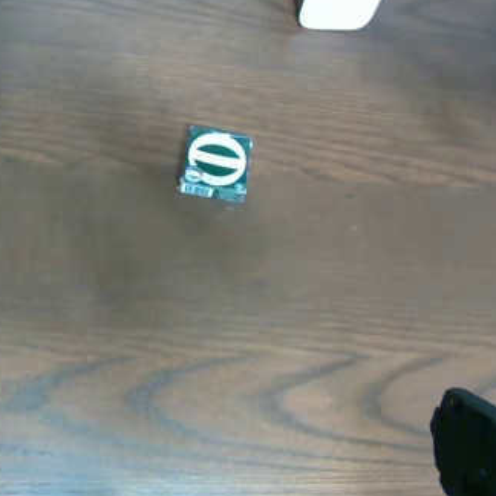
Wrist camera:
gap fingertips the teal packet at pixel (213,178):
15.5 inches
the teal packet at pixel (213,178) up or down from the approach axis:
down
